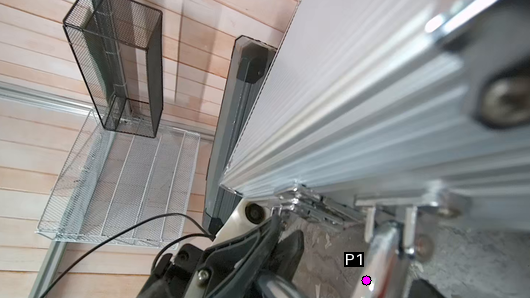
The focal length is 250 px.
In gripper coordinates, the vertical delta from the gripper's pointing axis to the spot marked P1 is 1.1 in up.
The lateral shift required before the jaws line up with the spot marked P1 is 0.8 in right.
